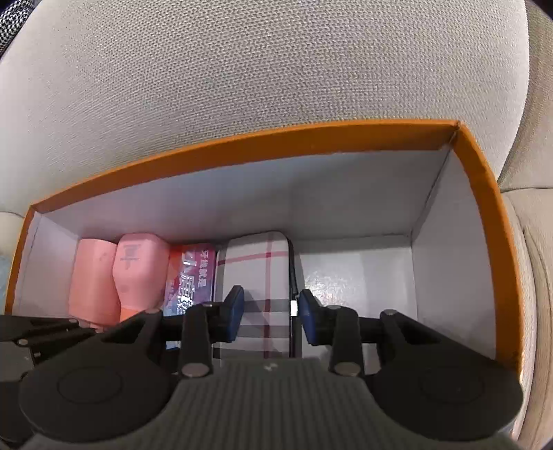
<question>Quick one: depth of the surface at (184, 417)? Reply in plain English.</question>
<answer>I'd estimate 1.5 inches.</answer>
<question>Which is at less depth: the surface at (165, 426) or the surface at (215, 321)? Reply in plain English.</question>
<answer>The surface at (165, 426) is nearer the lens.</answer>
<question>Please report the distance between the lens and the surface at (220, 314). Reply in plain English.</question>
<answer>About 4.0 inches.</answer>
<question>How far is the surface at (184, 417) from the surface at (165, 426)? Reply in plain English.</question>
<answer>I'd say 0.2 inches.</answer>
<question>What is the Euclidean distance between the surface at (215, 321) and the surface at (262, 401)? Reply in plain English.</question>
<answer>Looks like 2.1 inches.</answer>
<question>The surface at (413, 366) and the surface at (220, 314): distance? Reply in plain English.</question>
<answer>The distance is about 2.9 inches.</answer>
